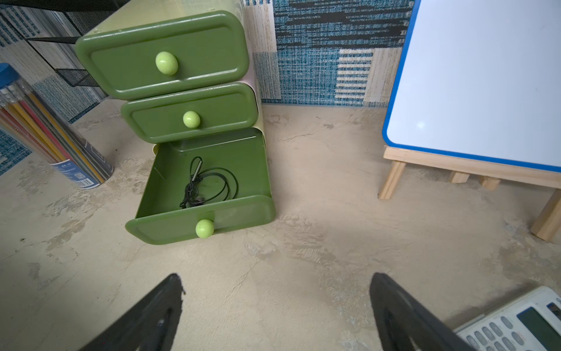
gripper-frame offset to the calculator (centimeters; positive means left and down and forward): [-21, 13, 4]
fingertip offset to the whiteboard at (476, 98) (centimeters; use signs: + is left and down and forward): [-21, -6, 16]
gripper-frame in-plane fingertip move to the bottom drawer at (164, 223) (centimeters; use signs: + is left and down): [15, 9]
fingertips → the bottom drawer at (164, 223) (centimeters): 23
